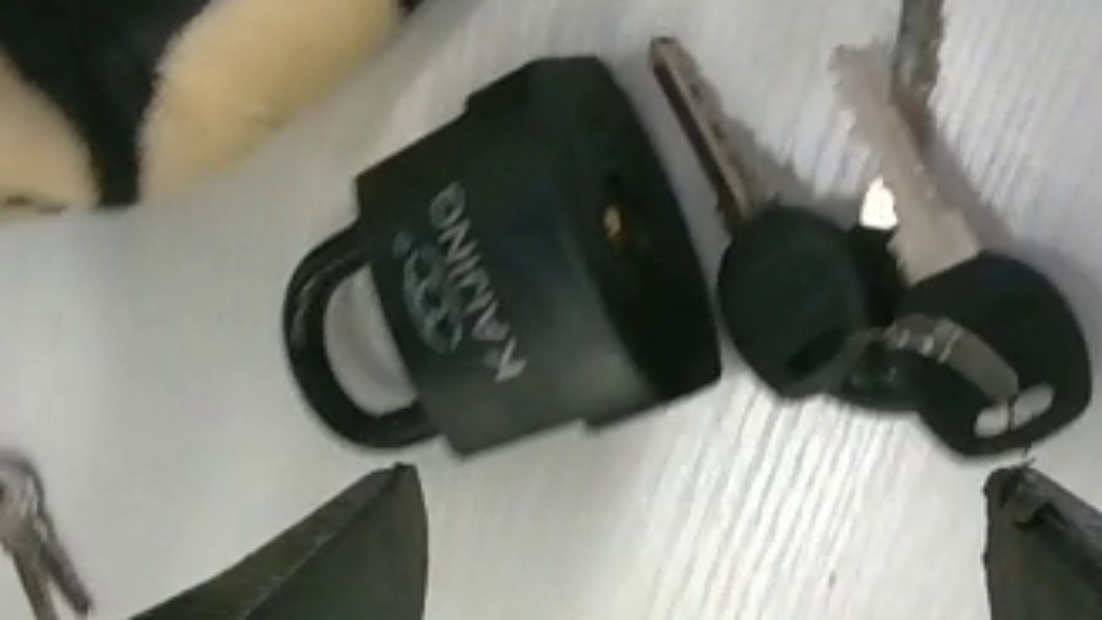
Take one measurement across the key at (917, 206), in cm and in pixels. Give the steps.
Actual size ≈ 6.5 cm
Edges: (840, 52), (1033, 438)
Apparent size = sqrt((1033 - 840)^2 + (438 - 52)^2) = 432 px
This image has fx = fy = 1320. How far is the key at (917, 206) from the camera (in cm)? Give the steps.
Depth = focal length * actual size / apparent size = 1320 * 6.5 / 432 = 19.9 cm
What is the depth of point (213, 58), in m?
0.22
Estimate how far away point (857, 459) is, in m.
0.21
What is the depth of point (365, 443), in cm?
25.0
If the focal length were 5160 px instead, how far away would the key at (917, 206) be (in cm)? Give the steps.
Depth = focal length * actual size / apparent size = 5160 * 6.5 / 432 = 77.6 cm
